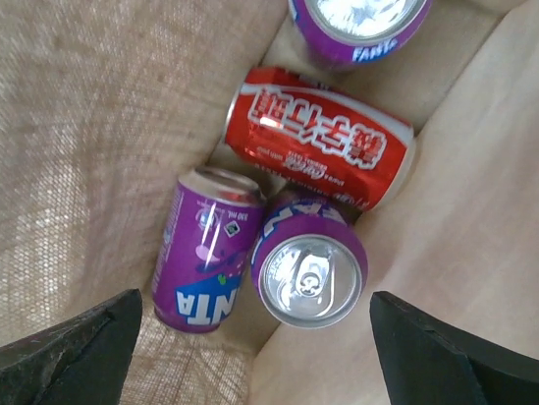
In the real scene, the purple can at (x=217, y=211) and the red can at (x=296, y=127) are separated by 0.071 m, point to point.
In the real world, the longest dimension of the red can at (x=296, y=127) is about 0.113 m.
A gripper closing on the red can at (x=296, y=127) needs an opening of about 0.060 m.
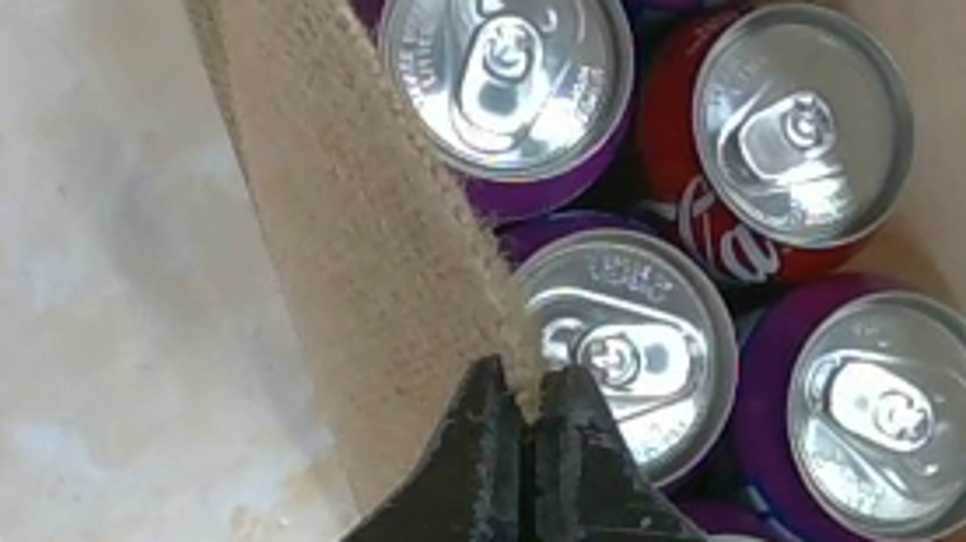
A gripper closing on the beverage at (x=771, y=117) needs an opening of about 0.061 m.
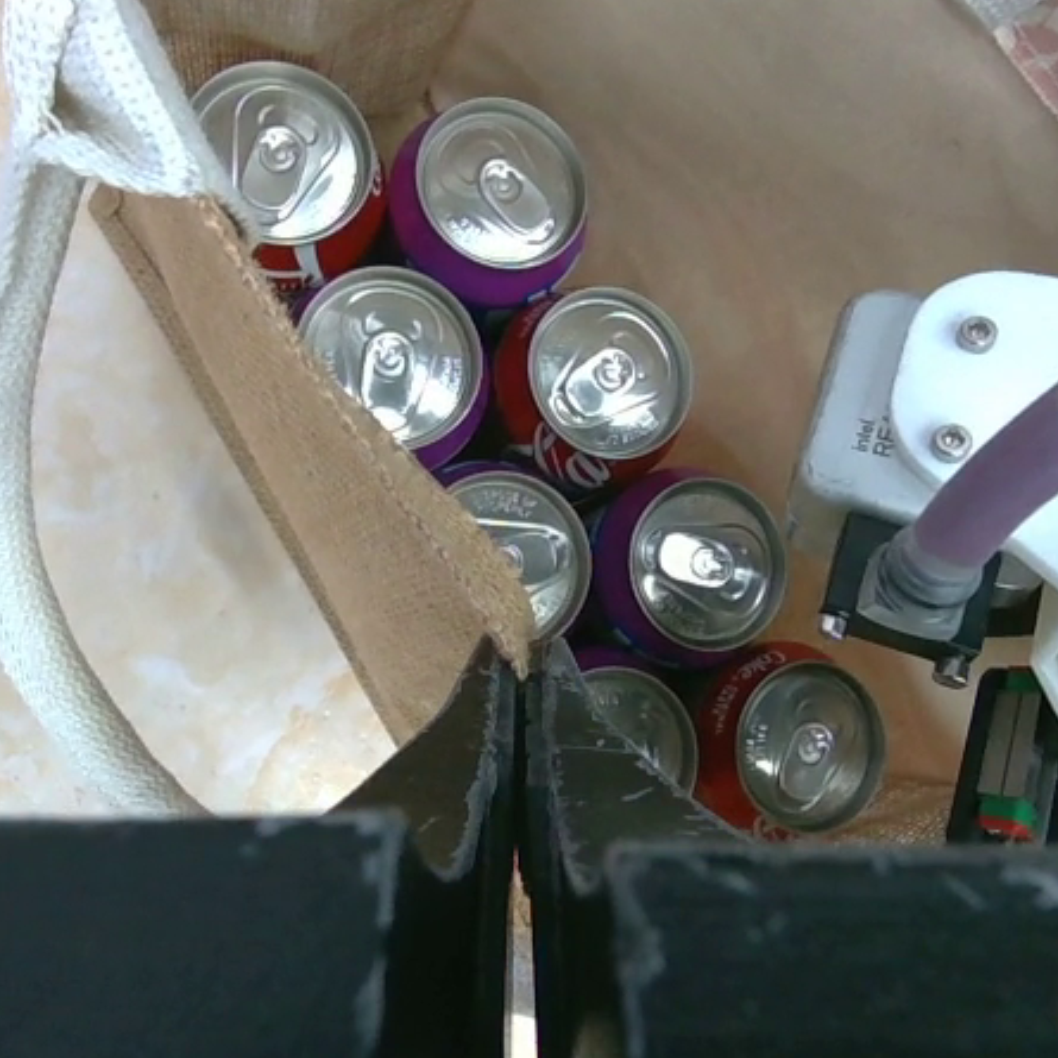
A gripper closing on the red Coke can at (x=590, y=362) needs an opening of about 0.060 m.
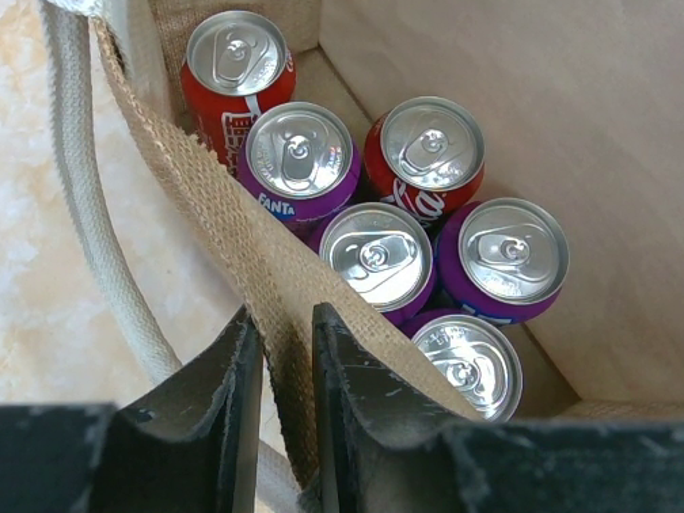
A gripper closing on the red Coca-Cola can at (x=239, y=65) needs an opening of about 0.052 m.
